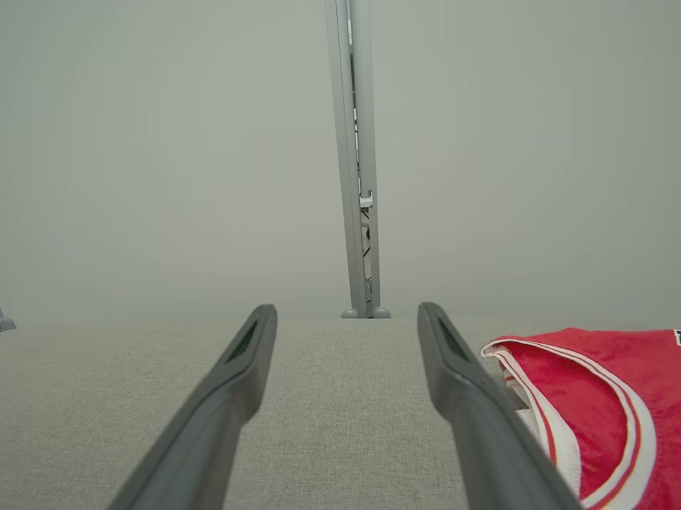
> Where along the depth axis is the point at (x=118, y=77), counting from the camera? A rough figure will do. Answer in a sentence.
The camera sees the point at (x=118, y=77) at a depth of 0.64 m.
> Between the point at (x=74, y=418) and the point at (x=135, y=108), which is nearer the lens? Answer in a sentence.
Of the point at (x=74, y=418) and the point at (x=135, y=108), the one nearer the lens is the point at (x=74, y=418).
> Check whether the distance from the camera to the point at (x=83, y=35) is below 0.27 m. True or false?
false
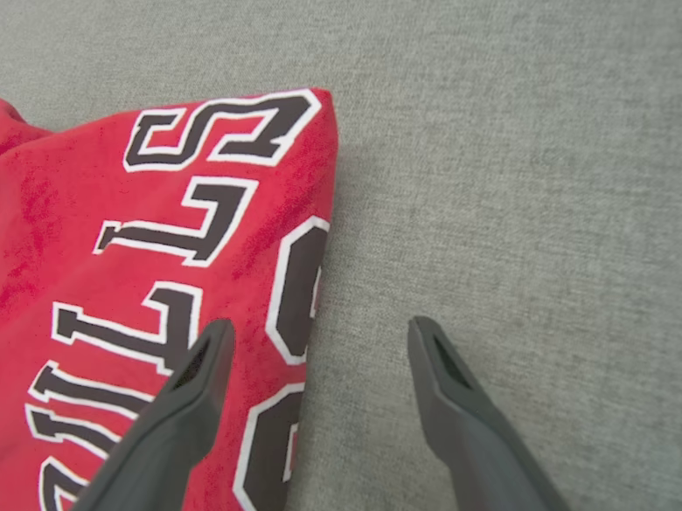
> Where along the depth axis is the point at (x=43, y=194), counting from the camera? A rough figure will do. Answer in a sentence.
The camera sees the point at (x=43, y=194) at a depth of 0.15 m.
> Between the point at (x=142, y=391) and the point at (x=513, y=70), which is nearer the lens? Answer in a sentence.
Of the point at (x=142, y=391) and the point at (x=513, y=70), the one nearer the lens is the point at (x=142, y=391).
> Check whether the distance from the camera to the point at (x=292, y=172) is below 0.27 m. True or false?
true
